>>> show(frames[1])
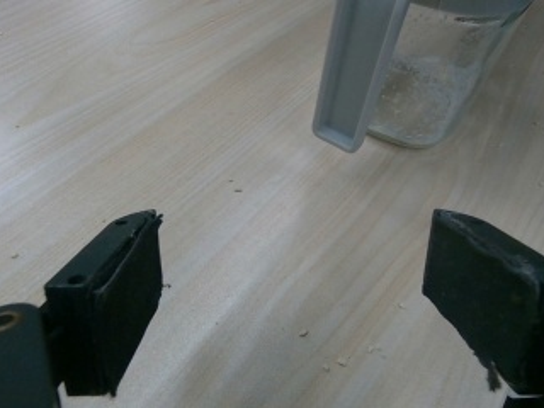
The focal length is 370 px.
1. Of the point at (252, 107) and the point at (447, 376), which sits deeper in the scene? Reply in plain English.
Farther: the point at (252, 107)
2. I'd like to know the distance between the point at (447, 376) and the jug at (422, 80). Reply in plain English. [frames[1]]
The distance is about 114 mm.
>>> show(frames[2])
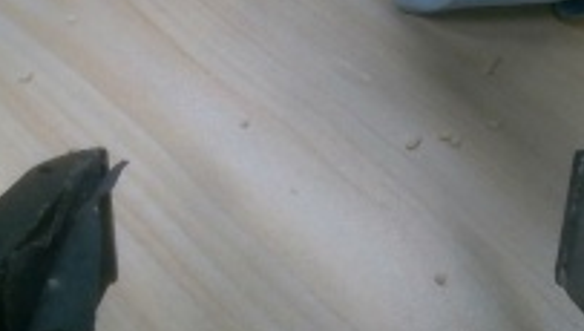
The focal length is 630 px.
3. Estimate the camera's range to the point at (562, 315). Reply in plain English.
I'd say 118 mm.
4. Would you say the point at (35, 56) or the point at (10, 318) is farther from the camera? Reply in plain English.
The point at (35, 56) is the farther one.
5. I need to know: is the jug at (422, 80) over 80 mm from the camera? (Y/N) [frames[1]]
Y
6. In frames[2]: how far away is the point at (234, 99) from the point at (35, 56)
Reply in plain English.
I get 50 mm.
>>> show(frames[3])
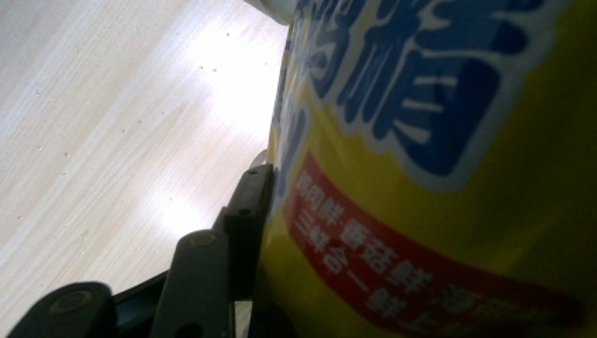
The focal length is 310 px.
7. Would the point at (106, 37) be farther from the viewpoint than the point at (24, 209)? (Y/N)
N
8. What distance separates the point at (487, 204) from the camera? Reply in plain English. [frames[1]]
It's roughly 170 mm from the lens.
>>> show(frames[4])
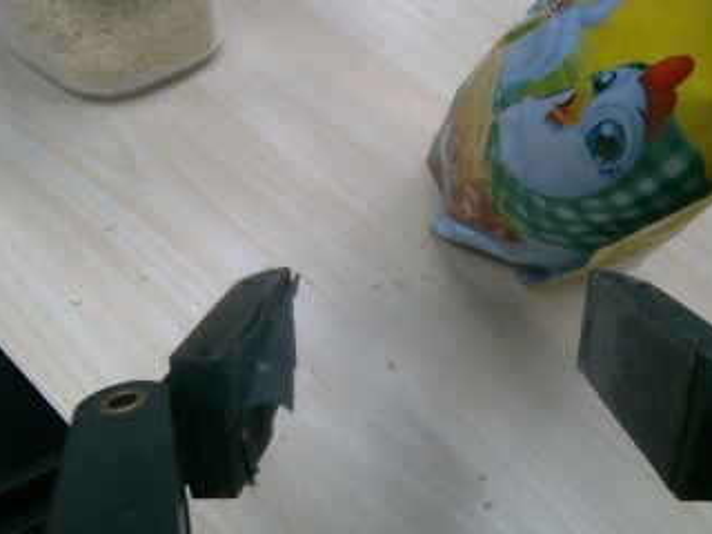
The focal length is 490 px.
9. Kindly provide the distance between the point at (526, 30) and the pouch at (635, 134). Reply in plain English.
About 54 mm.
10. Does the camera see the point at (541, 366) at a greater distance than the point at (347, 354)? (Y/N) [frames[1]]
N
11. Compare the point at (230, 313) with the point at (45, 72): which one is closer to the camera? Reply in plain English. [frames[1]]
The point at (230, 313), by the look of it.
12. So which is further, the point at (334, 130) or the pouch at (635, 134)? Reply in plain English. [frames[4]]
The point at (334, 130) is the more distant one.
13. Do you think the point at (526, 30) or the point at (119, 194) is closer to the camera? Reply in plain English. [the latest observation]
The nearer one is the point at (526, 30).
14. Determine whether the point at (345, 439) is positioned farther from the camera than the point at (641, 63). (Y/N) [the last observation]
Y
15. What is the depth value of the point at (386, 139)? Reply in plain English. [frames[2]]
It's 134 mm away.
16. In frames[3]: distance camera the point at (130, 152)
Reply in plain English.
Approximately 221 mm.
